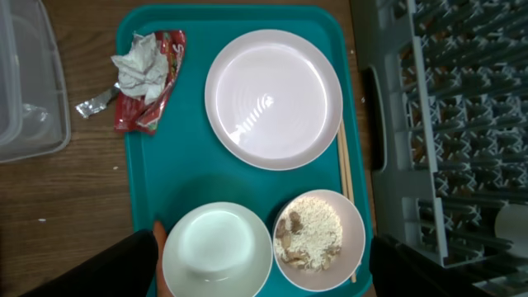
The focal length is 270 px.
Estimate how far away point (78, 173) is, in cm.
31.2
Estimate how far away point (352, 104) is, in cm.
38.2
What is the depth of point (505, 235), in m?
0.37
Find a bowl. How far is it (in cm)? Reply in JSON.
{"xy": [219, 248], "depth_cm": 33.2}
